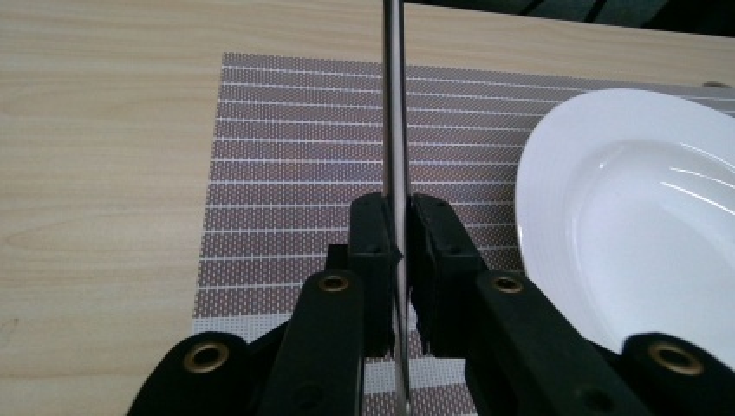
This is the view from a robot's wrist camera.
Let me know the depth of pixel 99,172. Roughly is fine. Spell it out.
Seventeen centimetres
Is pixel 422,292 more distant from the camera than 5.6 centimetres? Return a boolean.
True
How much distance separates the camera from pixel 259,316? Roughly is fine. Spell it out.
Fifteen centimetres
